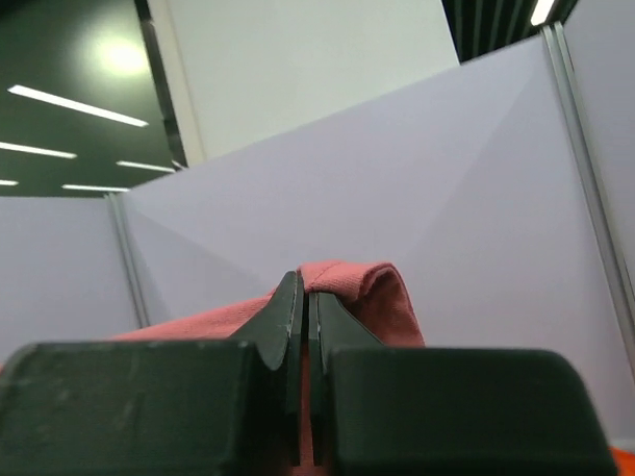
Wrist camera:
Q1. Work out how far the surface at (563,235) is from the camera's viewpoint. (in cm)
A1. 83.4

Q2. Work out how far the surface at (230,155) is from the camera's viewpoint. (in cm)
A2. 107.9

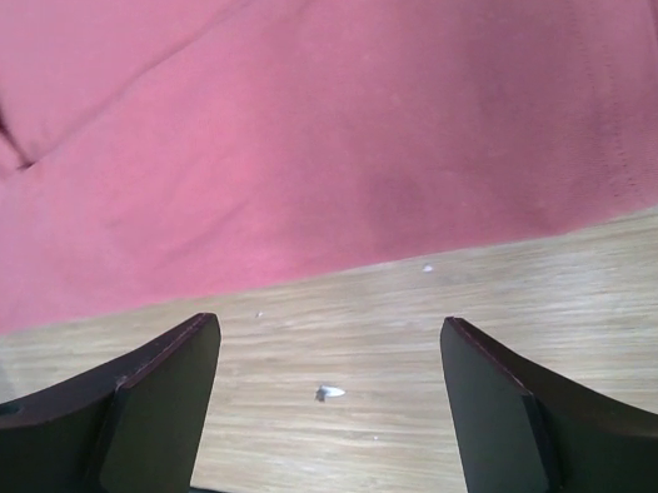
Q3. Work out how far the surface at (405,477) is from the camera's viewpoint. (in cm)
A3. 27.6

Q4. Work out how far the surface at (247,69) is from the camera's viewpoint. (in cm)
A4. 23.8

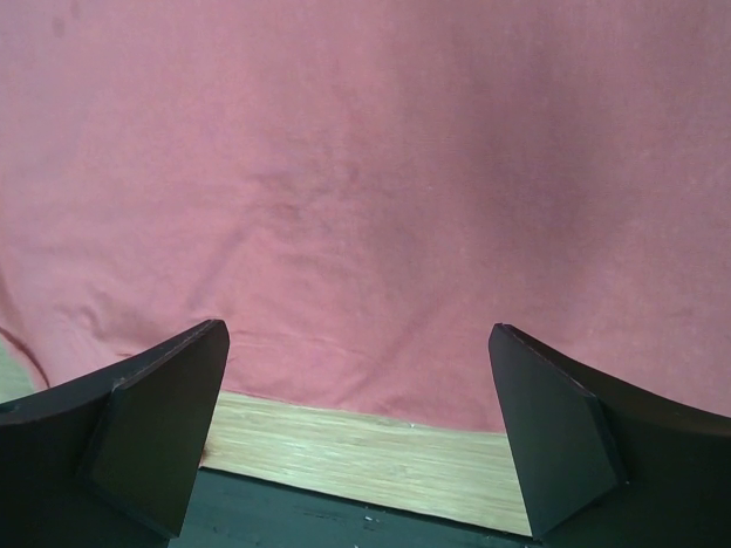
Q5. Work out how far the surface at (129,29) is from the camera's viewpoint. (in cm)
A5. 25.9

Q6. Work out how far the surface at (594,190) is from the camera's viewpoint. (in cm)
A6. 17.9

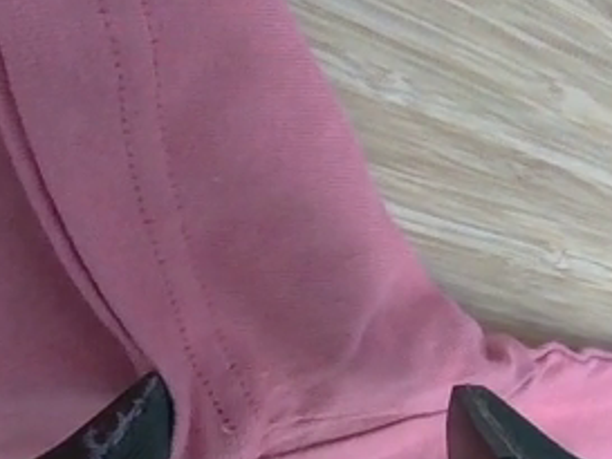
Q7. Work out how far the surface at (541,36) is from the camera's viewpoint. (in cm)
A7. 18.5

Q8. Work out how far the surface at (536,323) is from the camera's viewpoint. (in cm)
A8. 20.4

